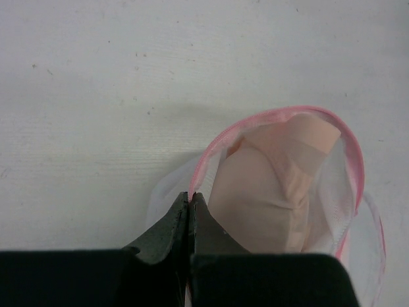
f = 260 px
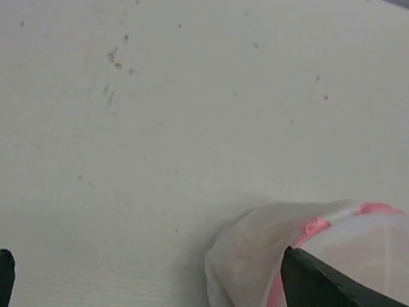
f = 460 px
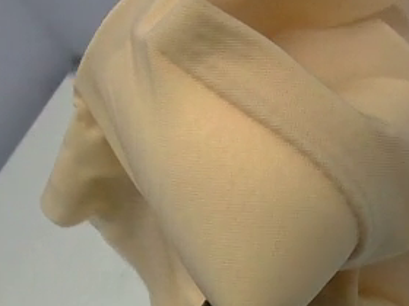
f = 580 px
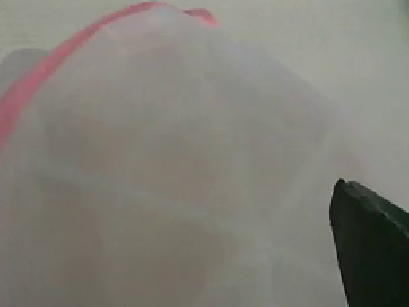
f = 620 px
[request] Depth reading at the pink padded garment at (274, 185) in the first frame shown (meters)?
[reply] ~0.198 meters
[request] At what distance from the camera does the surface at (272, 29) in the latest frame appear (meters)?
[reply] ~0.419 meters
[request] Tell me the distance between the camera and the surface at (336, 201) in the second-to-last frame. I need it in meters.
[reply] ~0.104 meters
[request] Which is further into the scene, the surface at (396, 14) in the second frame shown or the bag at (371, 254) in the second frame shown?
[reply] the surface at (396, 14) in the second frame shown
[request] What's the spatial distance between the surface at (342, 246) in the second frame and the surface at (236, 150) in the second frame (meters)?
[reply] ~0.186 meters
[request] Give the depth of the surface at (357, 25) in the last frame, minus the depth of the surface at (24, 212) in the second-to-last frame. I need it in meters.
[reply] -0.323 meters
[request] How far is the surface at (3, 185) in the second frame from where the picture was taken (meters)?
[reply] ~0.380 meters
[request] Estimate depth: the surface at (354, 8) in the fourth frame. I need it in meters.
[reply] ~0.474 meters
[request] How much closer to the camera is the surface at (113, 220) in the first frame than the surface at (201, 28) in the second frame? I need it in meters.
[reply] 0.323 meters
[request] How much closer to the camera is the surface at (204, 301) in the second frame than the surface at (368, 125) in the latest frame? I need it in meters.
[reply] 0.065 meters
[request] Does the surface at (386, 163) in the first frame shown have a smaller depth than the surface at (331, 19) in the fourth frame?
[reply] yes
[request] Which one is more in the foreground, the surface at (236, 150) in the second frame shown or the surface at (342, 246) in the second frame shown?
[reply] the surface at (342, 246) in the second frame shown
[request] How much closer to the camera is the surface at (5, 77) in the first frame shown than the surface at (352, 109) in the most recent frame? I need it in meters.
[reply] 0.256 meters
